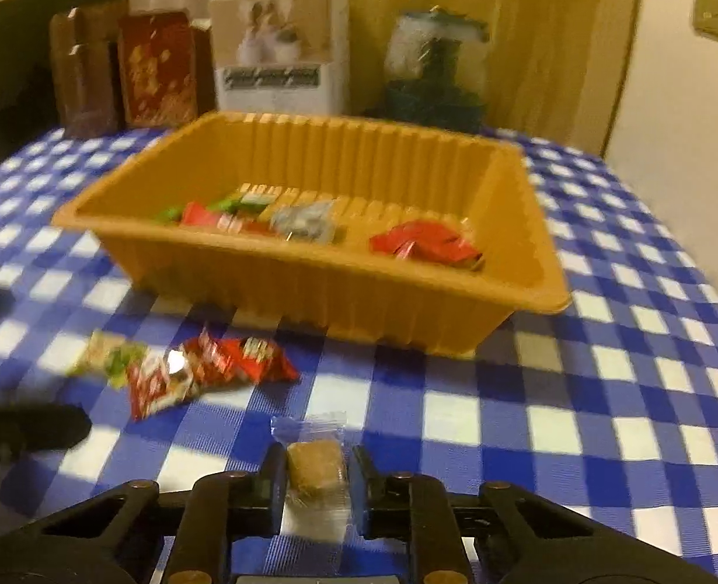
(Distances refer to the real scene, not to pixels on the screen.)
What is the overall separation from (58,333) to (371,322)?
0.19 meters

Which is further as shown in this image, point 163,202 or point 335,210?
point 335,210

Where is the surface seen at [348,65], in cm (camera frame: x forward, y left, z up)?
(52.8, 0.7, 30.4)

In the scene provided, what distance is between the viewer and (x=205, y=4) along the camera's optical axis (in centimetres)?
116.2

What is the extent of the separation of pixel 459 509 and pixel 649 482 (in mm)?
163

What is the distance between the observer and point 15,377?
189 millimetres

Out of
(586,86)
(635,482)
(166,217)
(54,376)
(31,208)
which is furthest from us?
(586,86)

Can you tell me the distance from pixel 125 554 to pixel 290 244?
5.75 inches

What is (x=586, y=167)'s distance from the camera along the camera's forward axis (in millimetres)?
523

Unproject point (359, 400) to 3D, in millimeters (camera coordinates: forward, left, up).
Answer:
(201, 0, -51)

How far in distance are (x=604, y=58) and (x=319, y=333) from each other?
1.901 feet

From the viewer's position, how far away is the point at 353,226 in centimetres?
32.9

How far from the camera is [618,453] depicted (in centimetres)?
18.4

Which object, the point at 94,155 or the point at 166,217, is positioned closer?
the point at 166,217

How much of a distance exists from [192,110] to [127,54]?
0.12 m

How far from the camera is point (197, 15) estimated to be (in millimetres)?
1183

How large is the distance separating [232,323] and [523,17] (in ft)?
1.78

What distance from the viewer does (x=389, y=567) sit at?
138mm

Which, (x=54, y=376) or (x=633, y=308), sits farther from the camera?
(x=633, y=308)

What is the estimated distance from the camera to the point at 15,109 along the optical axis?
0.66 m

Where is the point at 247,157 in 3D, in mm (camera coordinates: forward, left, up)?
(363, 95, 120)

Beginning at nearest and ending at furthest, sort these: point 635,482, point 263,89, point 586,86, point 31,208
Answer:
point 635,482 < point 31,208 < point 263,89 < point 586,86

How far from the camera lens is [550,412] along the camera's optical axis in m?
0.20
